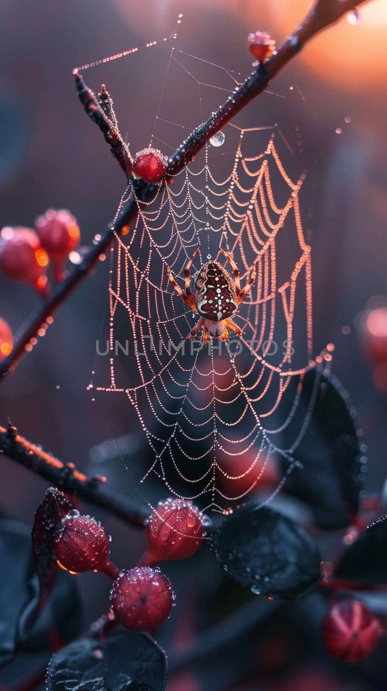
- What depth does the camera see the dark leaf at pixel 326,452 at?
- Around 20.3 cm.
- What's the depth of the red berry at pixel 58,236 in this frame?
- Around 19.9 cm.
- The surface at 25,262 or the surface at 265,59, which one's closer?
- The surface at 265,59.
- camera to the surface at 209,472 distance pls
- Around 21.0 cm.
